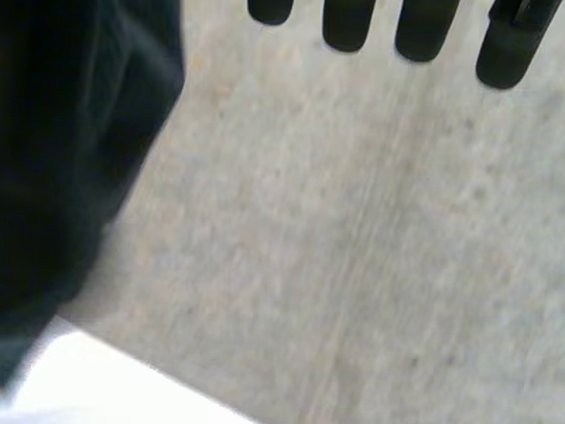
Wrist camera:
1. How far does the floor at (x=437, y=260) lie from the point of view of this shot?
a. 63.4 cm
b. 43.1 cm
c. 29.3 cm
a
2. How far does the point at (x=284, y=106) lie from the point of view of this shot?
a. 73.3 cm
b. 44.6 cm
a
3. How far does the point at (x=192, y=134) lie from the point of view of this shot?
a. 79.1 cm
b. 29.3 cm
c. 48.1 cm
a
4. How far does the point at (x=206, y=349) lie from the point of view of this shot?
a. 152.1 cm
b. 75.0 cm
b
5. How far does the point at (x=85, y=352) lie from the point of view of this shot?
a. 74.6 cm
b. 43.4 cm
a
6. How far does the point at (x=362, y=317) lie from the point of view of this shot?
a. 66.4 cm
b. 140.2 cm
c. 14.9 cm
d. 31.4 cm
a
